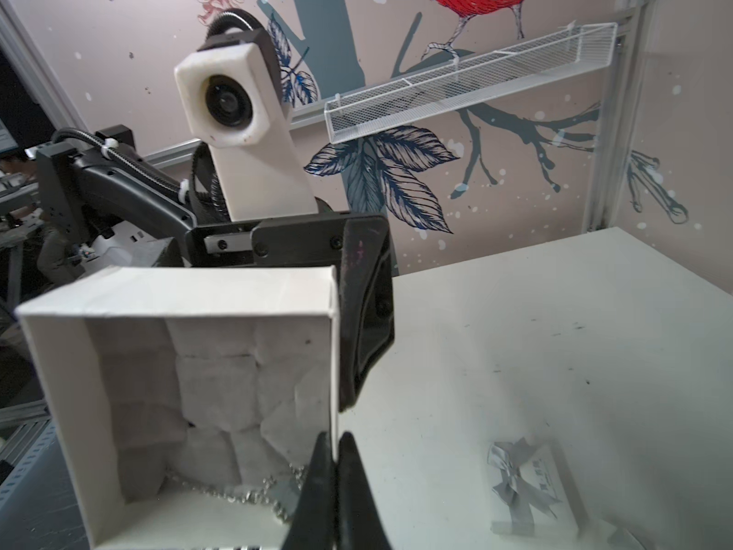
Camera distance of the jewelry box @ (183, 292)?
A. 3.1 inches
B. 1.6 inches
A
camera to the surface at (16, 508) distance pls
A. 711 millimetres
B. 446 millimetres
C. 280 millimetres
B
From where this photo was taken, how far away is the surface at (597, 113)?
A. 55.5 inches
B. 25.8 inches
B
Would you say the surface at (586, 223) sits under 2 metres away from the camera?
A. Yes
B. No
A
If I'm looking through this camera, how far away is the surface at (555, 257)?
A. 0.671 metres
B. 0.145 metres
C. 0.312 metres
A
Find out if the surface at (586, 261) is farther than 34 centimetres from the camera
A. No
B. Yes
B
